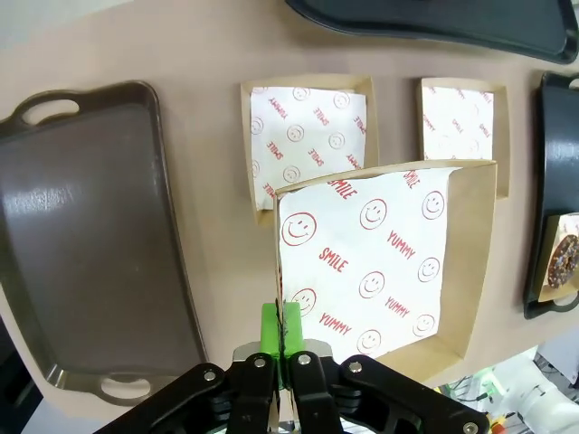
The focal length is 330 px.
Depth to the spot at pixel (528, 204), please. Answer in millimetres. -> approx. 391mm
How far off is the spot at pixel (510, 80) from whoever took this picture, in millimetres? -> approx. 341mm
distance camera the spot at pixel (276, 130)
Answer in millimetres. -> approx. 331mm
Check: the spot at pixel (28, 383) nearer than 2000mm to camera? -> yep
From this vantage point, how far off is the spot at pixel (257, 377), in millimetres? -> approx. 93mm
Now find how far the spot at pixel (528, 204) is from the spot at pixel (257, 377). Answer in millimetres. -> approx. 476mm
